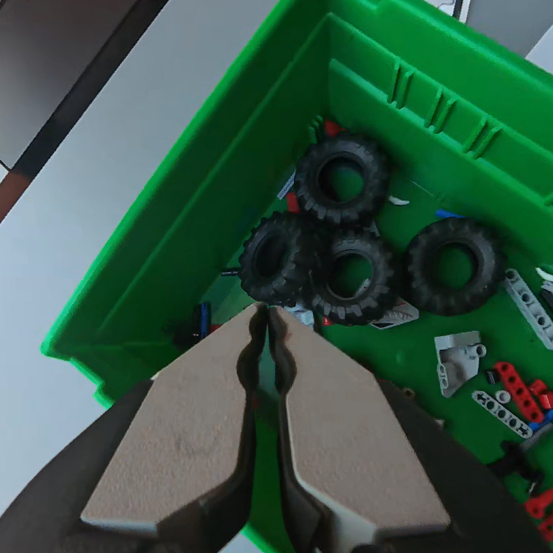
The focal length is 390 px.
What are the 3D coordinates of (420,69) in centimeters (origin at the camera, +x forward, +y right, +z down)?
(19.6, 6.5, -9.0)

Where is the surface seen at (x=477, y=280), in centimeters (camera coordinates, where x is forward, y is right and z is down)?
(22.3, 11.3, 0.5)

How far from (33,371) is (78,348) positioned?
0.445ft

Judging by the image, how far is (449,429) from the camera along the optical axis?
230mm

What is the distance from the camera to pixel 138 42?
31.5 centimetres

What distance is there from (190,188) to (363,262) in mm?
116

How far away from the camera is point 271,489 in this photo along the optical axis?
17.6 centimetres

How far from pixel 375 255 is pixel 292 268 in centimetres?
4.8

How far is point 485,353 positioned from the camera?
0.226 meters

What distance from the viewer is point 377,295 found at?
8.43 inches

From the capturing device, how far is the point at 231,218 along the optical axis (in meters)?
0.241

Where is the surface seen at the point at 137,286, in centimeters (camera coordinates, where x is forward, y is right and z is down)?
(20.3, -7.2, 0.7)

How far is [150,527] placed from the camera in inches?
2.24

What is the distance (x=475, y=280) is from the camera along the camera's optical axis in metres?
0.224

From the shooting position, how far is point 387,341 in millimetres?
244
